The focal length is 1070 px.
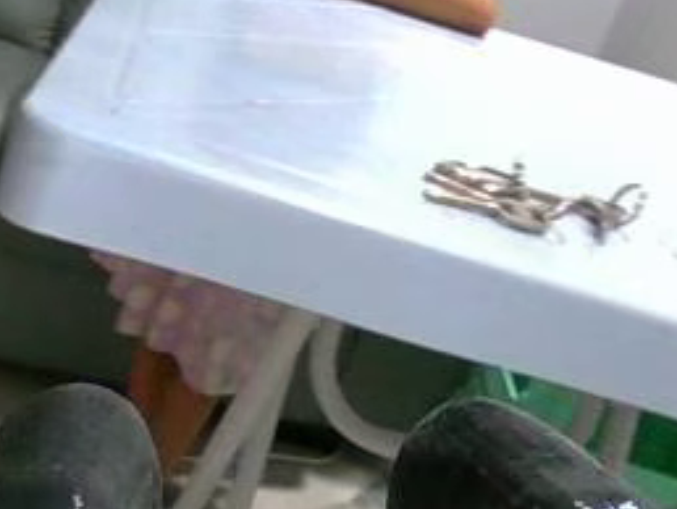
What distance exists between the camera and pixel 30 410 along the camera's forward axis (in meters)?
0.093

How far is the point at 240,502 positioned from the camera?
0.883 meters

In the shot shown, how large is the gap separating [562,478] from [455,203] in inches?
15.87

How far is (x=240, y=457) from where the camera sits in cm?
89.2

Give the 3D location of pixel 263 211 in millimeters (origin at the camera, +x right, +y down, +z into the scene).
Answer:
(-28, -17, 409)

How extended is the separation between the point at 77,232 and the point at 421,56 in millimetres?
487

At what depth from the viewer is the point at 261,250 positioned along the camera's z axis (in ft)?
1.357

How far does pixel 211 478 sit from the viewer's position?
89.0 cm

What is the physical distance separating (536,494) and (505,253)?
368 mm

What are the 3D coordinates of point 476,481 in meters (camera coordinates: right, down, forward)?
(0.011, 0.018, 0.087)

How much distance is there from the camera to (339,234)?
0.415m

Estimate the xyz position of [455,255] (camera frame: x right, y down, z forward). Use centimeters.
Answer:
(4.5, 0.1, 42.4)

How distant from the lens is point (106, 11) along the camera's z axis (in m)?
0.617

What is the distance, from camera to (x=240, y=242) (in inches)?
16.21

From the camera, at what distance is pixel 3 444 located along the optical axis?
8.7 centimetres
